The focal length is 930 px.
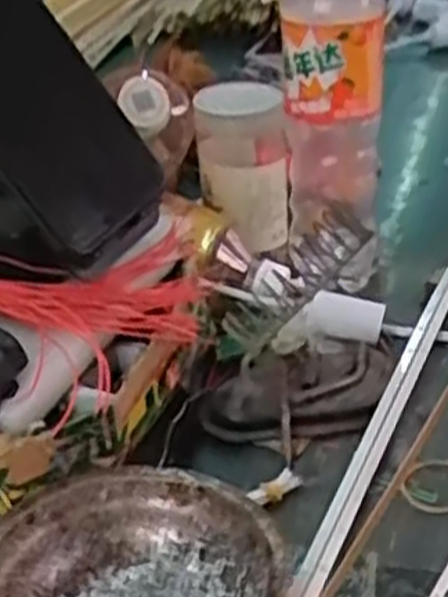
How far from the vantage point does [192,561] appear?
0.412 metres

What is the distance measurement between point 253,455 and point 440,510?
10.4 cm

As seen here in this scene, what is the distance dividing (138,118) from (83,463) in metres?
0.221

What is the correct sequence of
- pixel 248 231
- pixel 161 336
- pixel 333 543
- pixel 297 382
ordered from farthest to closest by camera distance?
pixel 248 231
pixel 297 382
pixel 161 336
pixel 333 543

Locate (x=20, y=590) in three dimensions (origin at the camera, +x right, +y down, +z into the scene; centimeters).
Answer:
(-8.7, 12.5, 39.7)

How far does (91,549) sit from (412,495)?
0.158 m

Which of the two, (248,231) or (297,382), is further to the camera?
(248,231)

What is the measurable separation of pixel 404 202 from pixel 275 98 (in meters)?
0.244

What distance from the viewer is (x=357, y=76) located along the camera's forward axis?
0.557 metres

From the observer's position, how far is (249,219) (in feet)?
2.037

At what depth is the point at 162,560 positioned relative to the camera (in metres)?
0.417

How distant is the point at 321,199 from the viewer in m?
0.656

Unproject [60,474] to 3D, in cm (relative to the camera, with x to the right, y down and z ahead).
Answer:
(-7.4, 8.0, 42.3)

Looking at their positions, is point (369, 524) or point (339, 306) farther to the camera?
point (339, 306)

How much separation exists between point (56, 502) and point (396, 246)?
36.7 cm

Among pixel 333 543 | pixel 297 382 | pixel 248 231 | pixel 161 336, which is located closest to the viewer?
pixel 333 543

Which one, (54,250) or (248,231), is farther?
(248,231)

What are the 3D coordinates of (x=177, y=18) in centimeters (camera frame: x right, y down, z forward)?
(-5.4, -33.9, 120.4)

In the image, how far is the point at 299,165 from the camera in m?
0.644

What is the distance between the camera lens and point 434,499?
17.72 inches

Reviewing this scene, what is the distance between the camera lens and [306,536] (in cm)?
45.2

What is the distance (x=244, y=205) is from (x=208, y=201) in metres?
0.033

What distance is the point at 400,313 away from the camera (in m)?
0.649
